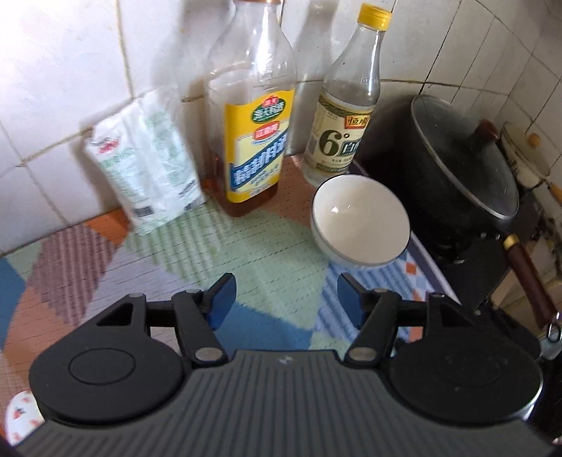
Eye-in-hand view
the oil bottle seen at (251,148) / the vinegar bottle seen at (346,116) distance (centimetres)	11.1
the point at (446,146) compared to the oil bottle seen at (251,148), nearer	oil bottle seen at (251,148)
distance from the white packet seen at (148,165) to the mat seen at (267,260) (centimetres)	16.8
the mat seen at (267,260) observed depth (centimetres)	30.0
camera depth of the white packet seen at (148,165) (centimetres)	23.3
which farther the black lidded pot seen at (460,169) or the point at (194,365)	black lidded pot seen at (460,169)
